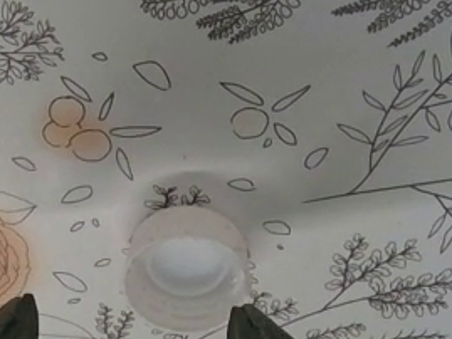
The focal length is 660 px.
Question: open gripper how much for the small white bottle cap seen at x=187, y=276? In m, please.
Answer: 0.03 m

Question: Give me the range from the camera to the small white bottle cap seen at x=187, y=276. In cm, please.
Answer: 16 cm

